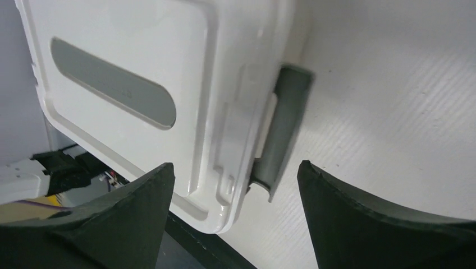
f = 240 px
Q: Suppose the image is mirrored across its horizontal midline. Is the matt grey inset then left or right of centre?
Options: left | right
A: left
Q: Which side edge of the image is the matt grey inset close to, right or left?
Options: right | left
A: left
